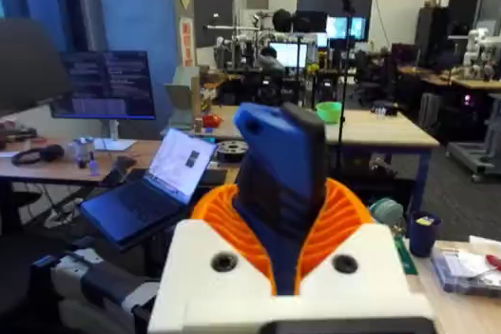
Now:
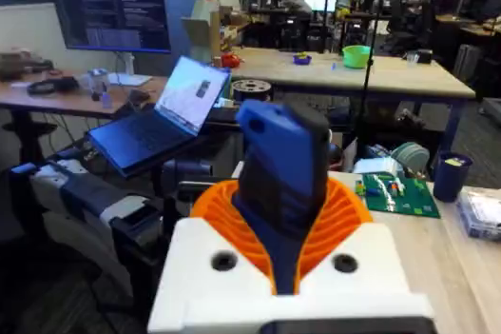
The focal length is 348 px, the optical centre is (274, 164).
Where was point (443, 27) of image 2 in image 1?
[405, 77]
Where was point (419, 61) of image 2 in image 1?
[386, 113]
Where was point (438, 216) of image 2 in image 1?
[416, 273]
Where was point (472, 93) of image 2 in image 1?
[436, 143]
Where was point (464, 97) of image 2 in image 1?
[429, 147]
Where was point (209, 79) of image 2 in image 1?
[198, 150]
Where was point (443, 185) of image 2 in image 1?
[417, 242]
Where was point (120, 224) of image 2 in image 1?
[140, 311]
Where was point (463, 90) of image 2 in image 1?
[428, 141]
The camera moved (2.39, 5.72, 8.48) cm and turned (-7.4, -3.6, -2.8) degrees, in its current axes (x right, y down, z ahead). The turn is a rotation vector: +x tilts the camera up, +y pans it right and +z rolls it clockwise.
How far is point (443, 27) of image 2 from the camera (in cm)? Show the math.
In image 1: (405, 77)
Lens distortion: small
Without the rotation = (405, 77) rotated by (7.4, 3.6, 2.8) degrees = (442, 32)
Disparity in y = 32 - 27 = 5 px, too small to triangulate
Estimated depth: about 502.8 cm
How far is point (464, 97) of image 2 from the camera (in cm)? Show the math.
In image 1: (429, 147)
Lens distortion: small
Without the rotation = (429, 147) rotated by (7.4, 3.6, 2.8) degrees = (460, 109)
Disparity in y = 109 - 97 = 12 px
Pixels from centre = 109 - 164 = -55 px
Depth = (focal length * move down - pixels from centre * move ahead) / disparity = (348 * 5.72 - (-55) * 8.48) / 12 = (1990.56 - (-466.4)) / 12 = 2456.96 / 12 = 204.7 cm
